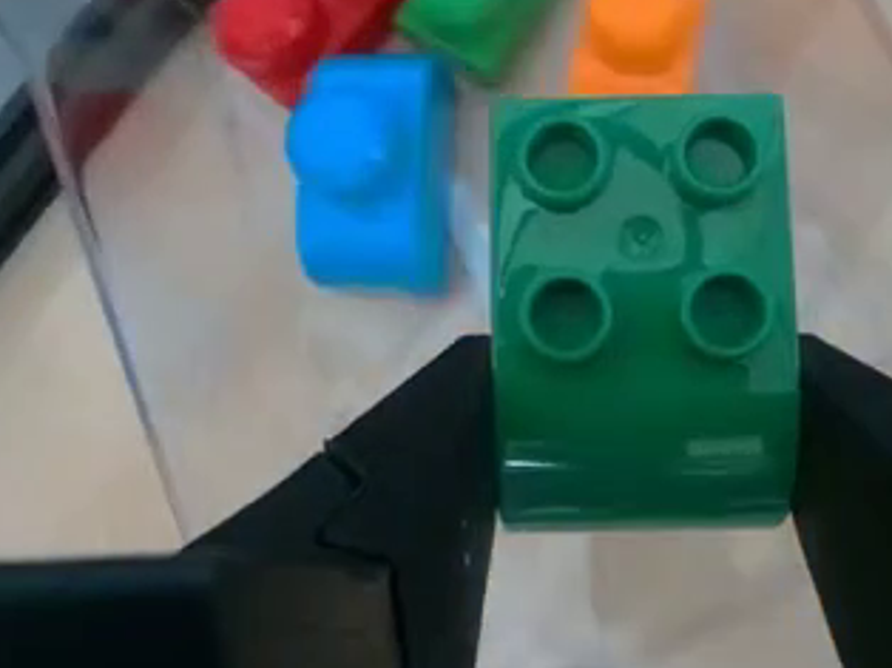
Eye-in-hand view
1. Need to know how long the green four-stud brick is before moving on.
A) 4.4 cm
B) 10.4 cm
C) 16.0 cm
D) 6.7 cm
A
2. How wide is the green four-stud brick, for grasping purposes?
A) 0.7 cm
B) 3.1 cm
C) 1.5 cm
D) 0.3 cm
B
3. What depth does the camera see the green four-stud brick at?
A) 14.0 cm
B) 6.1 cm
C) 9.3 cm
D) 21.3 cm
C
